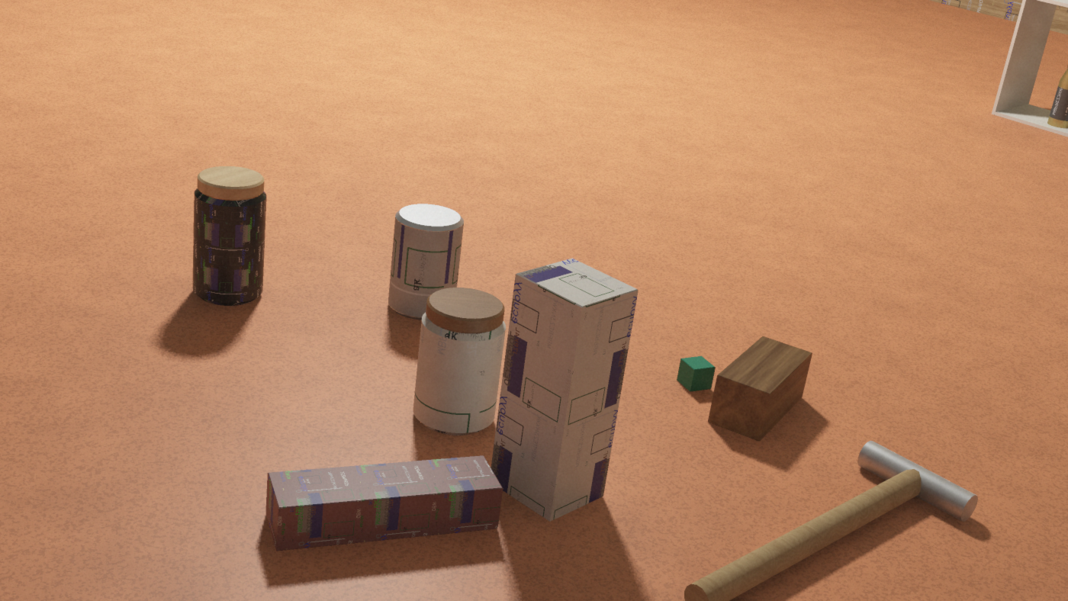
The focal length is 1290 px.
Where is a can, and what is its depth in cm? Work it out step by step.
Pixel: (423, 256)
Opposite edges: (420, 319), (430, 204)
Apparent size = √((430 - 420)² + (319 - 204)²) = 115 px
Real size ≈ 12.5 cm
Depth = focal length × real size / apparent size = 1290 × 12.5 / 115 = 140.2 cm
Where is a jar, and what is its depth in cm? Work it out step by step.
Pixel: (459, 361)
Opposite edges: (450, 434), (468, 288)
Apparent size = √((468 - 450)² + (434 - 288)²) = 147 px
Real size ≈ 13.4 cm
Depth = focal length × real size / apparent size = 1290 × 13.4 / 147 = 117.6 cm
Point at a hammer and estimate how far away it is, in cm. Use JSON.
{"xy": [837, 522], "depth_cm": 108.1}
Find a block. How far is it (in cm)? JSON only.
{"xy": [696, 374], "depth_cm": 131.3}
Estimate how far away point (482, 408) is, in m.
1.17
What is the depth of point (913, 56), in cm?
309.1
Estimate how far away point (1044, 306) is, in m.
1.67
